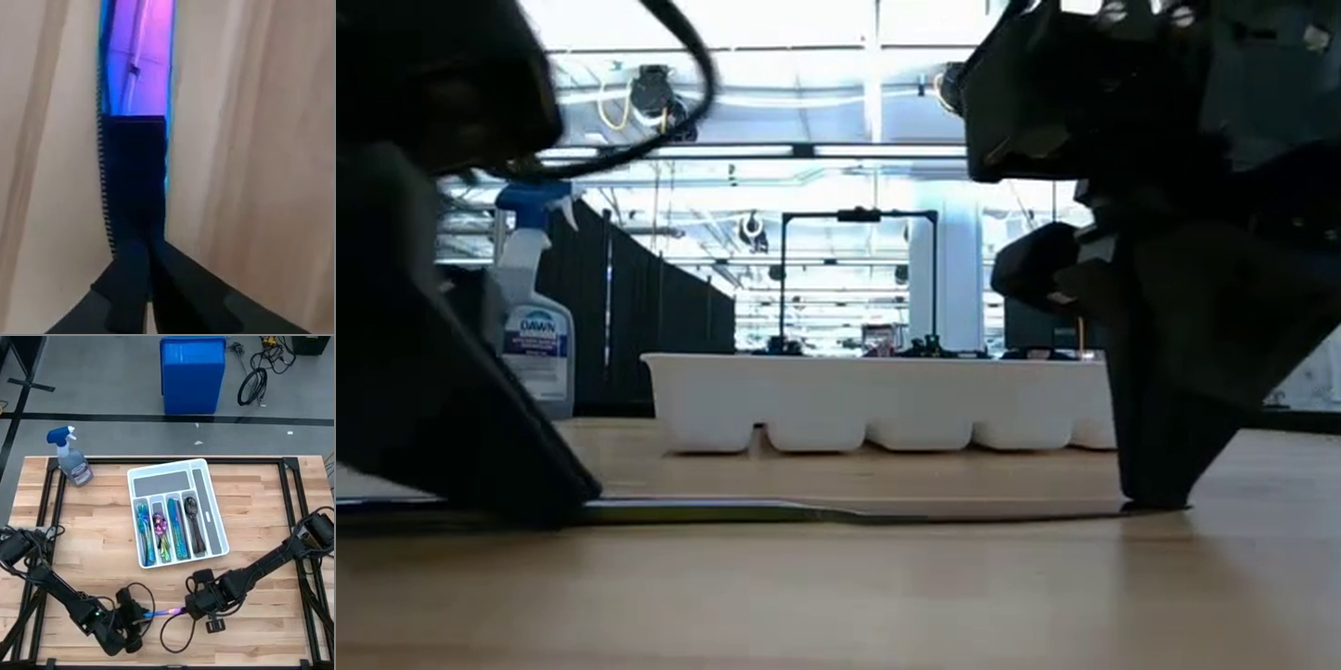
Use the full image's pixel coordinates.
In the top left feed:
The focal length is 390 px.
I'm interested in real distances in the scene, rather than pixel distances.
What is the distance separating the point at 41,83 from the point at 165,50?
35mm

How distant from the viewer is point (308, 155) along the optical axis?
11.3 cm

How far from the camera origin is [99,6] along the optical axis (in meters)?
0.105

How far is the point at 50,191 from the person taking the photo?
0.104 meters

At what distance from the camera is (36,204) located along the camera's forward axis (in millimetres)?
103

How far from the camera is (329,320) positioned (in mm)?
114

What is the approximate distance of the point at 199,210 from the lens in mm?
109

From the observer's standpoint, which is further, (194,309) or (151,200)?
(151,200)

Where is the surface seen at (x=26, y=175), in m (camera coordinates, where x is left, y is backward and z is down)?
(0.039, -0.103, 0.002)

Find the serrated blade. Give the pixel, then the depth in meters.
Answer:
[132, 159], 0.104 meters

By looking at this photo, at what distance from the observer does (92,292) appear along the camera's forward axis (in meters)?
0.070

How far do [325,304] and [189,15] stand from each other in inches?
3.50

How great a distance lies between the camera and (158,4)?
0.105 metres

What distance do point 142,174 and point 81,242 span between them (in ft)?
0.084

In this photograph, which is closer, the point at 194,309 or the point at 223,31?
the point at 194,309

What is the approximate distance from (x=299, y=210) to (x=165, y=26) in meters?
0.062

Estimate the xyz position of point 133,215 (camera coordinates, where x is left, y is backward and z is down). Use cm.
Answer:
(0.9, -10.5, 1.3)
